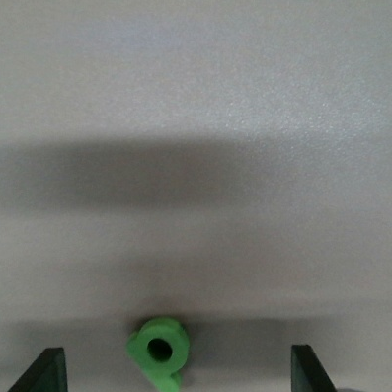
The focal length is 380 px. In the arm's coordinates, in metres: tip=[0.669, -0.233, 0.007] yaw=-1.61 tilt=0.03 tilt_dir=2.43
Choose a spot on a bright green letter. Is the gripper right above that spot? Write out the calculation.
Bright green letter: at (158, 352)
Spot straight below the gripper: (179, 352)
Offset right in the picture ≈ -0.010 m
Offset up in the picture ≈ -0.002 m
Picture right, in the arm's axes = (cos(yaw), sin(yaw)) = (cos(-1.61), sin(-1.61)) = (-0.039, -0.999)
Picture up, in the arm's axes = (-sin(yaw), cos(yaw)) = (0.999, -0.039)
Move = offset right × picture right + offset up × picture up = -0.010 × (-0.039, -0.999) + (-0.002) × (0.999, -0.039) = (-0.002, 0.010) m
New position = tip + move = (0.669, -0.233) + (-0.002, 0.010) = (0.667, -0.223) m
Length of the move = √((-0.002)² + 0.010²) = 0.010 m
Lined up (within 0.02 m)? 0.010 < 0.02, so yes
